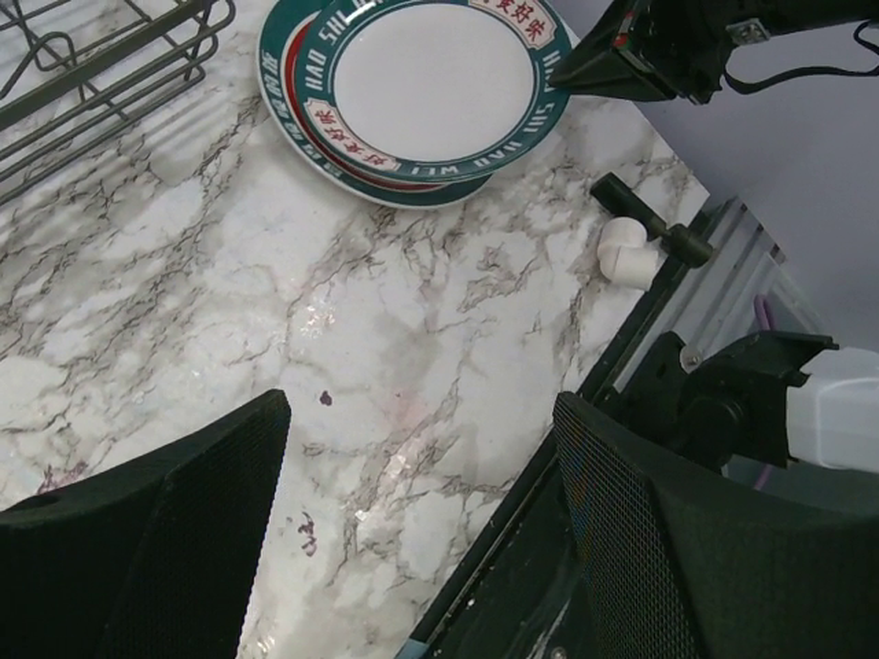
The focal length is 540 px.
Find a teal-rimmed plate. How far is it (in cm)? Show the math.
Pixel: (419, 89)
Edges: (295, 91), (562, 91)
Size in pixels = 562 − 295 = 267 px
Physical size ≈ 18.7 cm
Distance from the camera = focal length × physical size ÷ size in pixels = 540 × 18.7 ÷ 267 = 37.8 cm
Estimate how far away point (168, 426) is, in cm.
30.3
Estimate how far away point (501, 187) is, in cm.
45.3
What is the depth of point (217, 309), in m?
0.330
